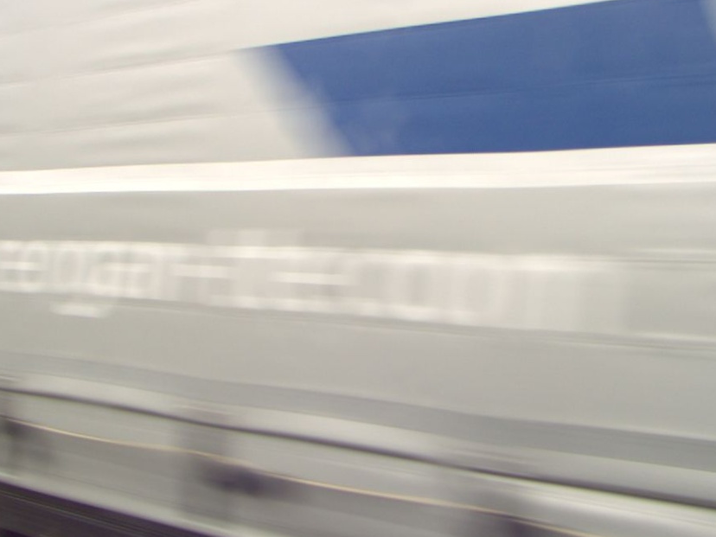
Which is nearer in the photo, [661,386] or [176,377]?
[661,386]

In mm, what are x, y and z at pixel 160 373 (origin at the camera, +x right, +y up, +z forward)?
(-468, -240, 2003)

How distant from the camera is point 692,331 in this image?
1.43 metres

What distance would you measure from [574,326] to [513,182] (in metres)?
0.31

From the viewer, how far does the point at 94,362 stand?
2.07 metres

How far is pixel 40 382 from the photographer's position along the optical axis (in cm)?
221

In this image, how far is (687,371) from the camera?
1.45 meters

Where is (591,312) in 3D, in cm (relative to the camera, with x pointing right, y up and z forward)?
(44, -8, 161)

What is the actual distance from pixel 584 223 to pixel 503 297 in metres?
0.20

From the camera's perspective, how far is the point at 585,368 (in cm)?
158

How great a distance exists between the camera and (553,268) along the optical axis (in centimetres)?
161

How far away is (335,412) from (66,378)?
83cm

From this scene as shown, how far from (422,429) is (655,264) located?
0.50 meters

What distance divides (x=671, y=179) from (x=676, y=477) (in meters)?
0.52

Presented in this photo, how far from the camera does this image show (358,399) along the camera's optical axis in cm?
171

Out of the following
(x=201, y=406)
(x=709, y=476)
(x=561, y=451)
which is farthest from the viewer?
(x=201, y=406)

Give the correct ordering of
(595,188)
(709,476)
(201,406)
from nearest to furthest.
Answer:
(709,476)
(595,188)
(201,406)

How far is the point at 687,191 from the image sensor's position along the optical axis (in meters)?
1.47

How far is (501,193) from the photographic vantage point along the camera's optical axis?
1.71 metres

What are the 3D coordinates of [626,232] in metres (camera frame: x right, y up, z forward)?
(0.48, 0.06, 1.56)

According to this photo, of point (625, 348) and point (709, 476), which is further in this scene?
point (625, 348)

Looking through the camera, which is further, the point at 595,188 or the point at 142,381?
the point at 142,381

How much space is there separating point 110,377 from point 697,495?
4.37ft
